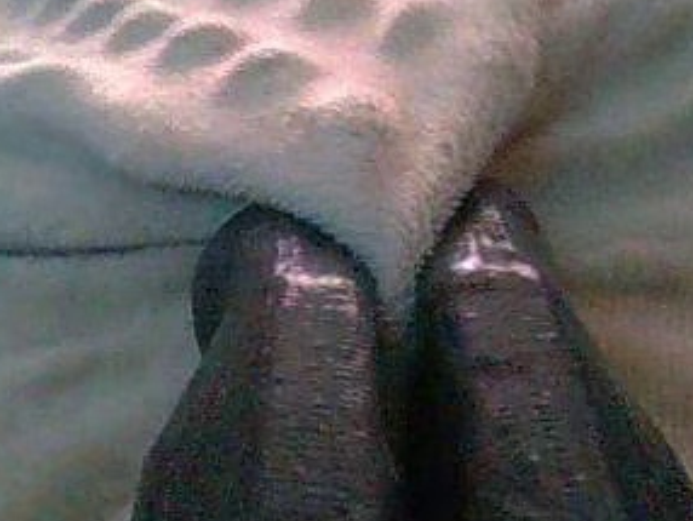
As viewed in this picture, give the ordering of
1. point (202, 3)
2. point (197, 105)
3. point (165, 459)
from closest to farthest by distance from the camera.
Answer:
1. point (165, 459)
2. point (197, 105)
3. point (202, 3)

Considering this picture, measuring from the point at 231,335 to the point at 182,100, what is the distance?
41mm

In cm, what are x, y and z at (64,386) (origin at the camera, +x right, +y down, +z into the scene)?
(-2.9, 1.3, 10.2)

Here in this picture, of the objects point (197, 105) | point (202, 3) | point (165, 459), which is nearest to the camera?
point (165, 459)

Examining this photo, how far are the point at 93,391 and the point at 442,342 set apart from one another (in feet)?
0.15

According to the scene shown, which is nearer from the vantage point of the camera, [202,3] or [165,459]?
[165,459]

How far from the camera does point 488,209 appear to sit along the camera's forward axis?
3.45 inches

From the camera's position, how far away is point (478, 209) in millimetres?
88

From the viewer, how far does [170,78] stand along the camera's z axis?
115 mm

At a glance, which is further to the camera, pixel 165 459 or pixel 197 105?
pixel 197 105

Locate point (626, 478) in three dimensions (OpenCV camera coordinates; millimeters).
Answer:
(18, 14, 64)

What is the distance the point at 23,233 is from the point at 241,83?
0.100ft

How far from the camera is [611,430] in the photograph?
0.07m

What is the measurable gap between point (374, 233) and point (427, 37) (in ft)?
0.13

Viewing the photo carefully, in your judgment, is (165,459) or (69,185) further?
(69,185)

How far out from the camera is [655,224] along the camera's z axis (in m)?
0.11

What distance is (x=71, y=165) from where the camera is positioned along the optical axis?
11.0 cm

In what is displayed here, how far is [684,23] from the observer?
12.9 centimetres

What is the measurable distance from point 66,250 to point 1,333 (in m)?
0.01

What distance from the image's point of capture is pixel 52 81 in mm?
112

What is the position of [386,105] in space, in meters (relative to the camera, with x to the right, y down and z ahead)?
(0.004, -0.015, 0.092)

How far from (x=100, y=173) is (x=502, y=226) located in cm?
4.8

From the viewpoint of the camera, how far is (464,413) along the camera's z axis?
2.65 inches
